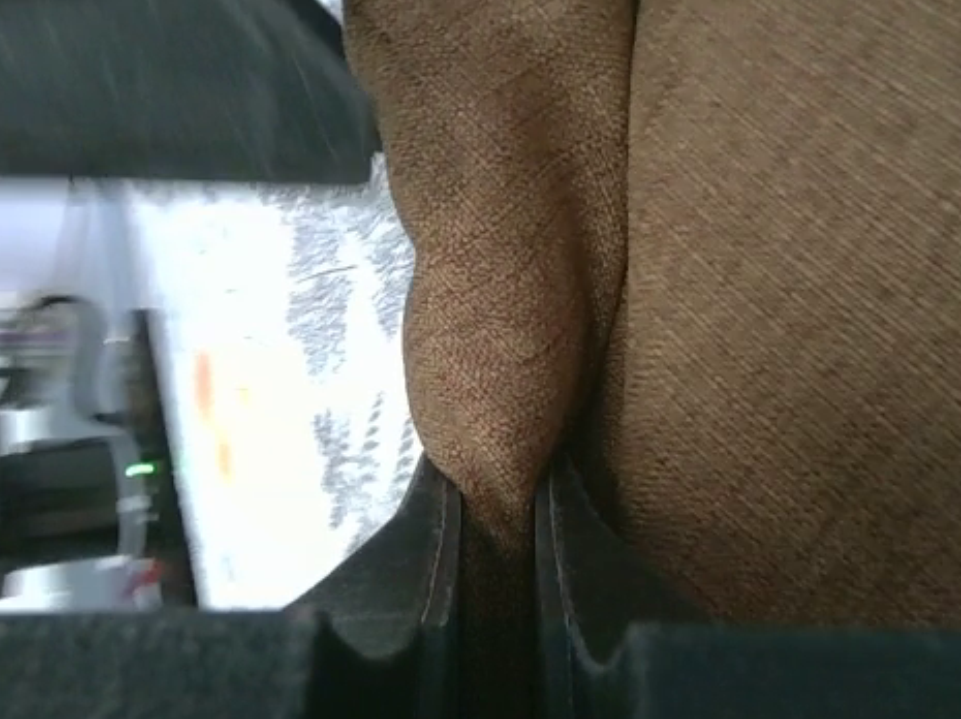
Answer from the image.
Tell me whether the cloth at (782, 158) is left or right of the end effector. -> right
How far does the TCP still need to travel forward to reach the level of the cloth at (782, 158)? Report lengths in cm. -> around 1.4 centimetres
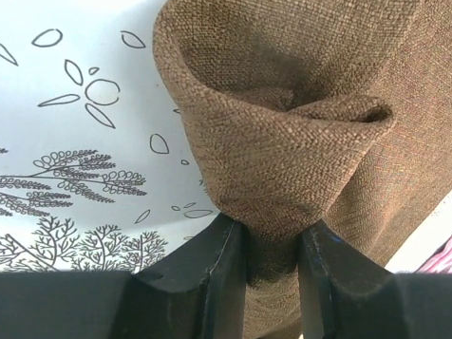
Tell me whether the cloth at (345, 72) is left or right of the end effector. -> right
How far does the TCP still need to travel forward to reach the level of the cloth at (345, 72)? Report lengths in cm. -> around 1.4 centimetres
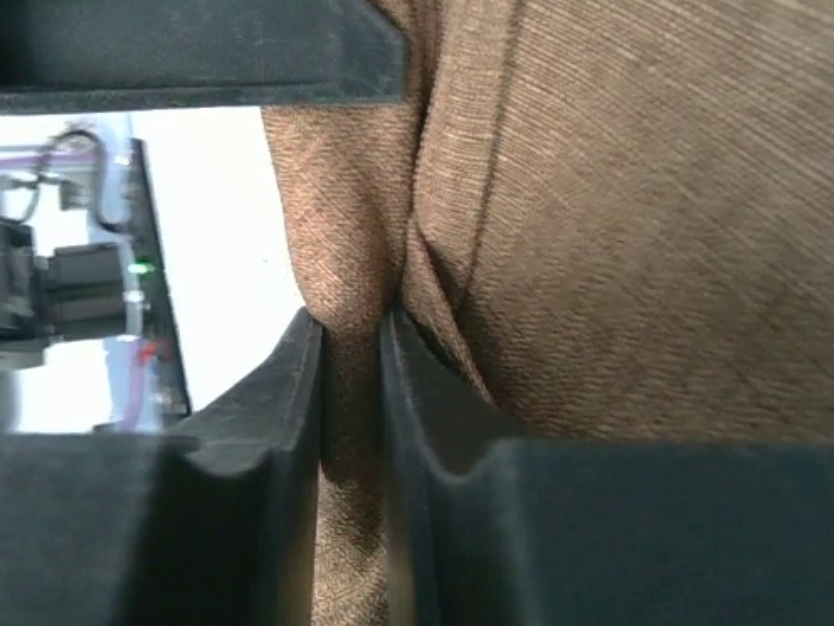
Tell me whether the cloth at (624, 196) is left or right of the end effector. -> right
